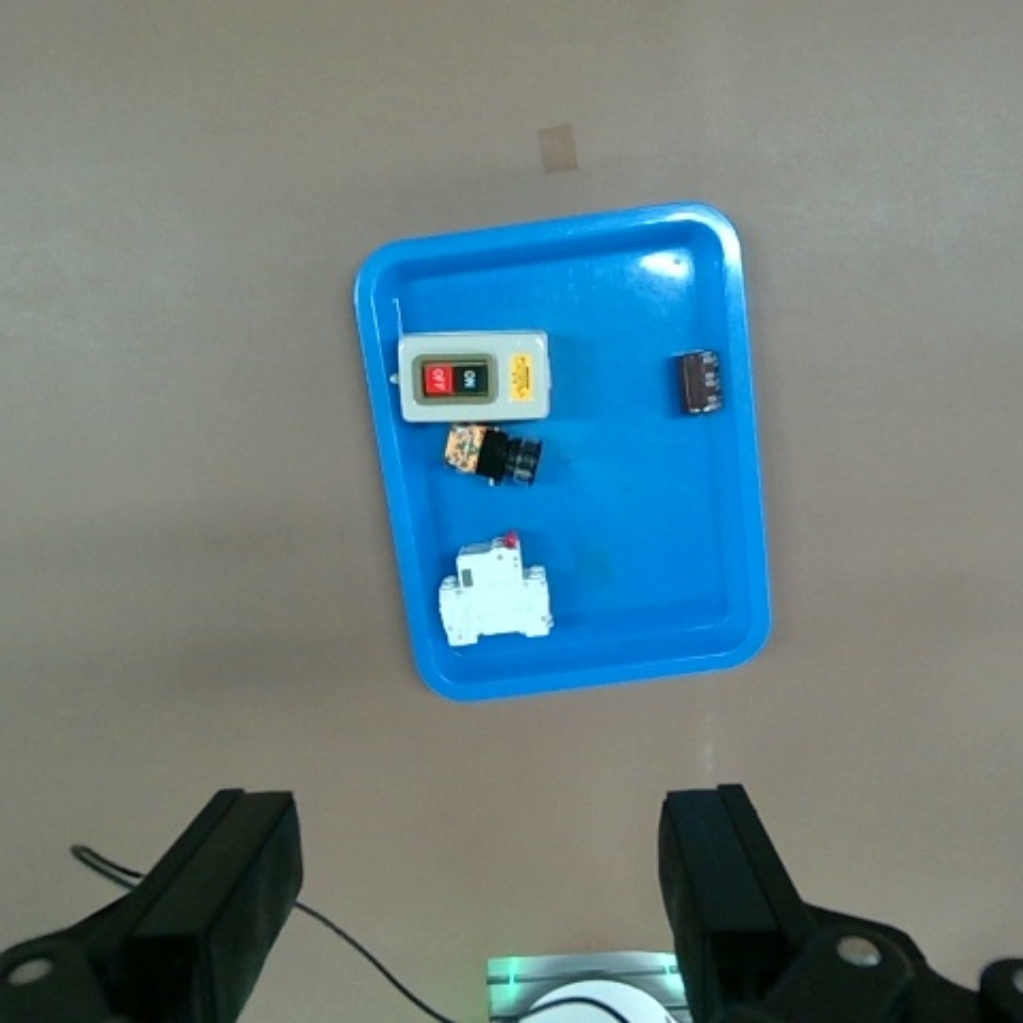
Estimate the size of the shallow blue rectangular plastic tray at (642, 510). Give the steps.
Actual size ≈ 33.2 cm
Edge pixels: (540, 221), (601, 682)
Size in pixels = √((601 - 540)² + (682 - 221)²) = 465 px
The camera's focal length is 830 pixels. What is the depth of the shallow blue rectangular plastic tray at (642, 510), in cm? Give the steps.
Depth = focal length × actual size / size in pixels = 830 × 33.2 / 465 = 59.3 cm
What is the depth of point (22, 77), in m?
0.554
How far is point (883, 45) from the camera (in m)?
0.551
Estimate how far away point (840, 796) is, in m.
0.669
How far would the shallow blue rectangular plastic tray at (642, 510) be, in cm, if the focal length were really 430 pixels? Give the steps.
Depth = focal length × actual size / size in pixels = 430 × 33.2 / 465 = 30.7 cm
